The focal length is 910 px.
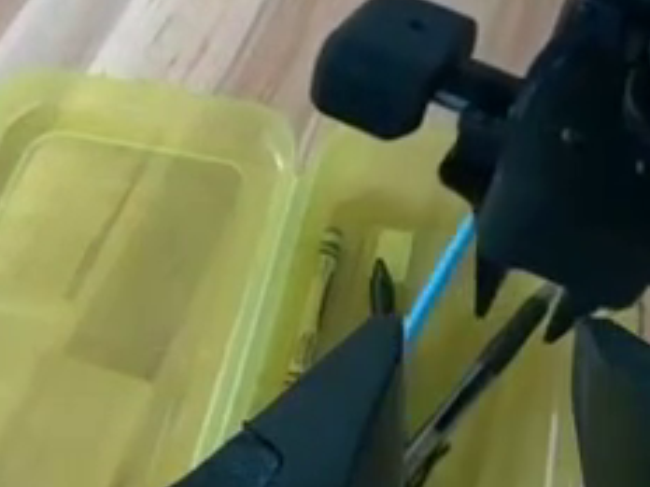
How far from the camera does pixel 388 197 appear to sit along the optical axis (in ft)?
1.348

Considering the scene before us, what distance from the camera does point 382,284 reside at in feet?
1.273

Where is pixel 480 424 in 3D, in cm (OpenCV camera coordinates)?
(6.3, 7.3, 36.5)

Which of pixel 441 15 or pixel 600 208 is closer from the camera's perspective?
pixel 600 208

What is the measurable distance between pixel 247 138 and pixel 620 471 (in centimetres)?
34.9

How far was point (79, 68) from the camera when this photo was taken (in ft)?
1.419

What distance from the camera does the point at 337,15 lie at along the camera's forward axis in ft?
1.524

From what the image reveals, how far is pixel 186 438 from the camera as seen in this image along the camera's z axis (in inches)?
13.90

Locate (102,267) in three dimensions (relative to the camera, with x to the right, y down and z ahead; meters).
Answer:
(-0.090, 0.009, 0.385)

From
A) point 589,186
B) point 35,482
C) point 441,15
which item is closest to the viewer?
point 589,186

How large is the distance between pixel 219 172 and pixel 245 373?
0.107 metres

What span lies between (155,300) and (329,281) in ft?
0.234

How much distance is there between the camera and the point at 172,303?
0.380 m

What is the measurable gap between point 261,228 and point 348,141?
55 mm

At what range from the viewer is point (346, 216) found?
405 mm

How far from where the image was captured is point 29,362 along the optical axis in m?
0.364

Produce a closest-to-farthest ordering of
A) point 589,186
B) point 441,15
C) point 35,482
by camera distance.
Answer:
point 589,186 < point 441,15 < point 35,482

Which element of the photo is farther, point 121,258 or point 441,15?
point 121,258

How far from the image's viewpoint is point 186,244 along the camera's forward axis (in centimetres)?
39.4

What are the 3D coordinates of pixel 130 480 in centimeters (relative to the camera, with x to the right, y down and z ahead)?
(-7.0, 8.7, 34.5)

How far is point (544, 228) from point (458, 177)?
68mm

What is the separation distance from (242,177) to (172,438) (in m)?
0.121
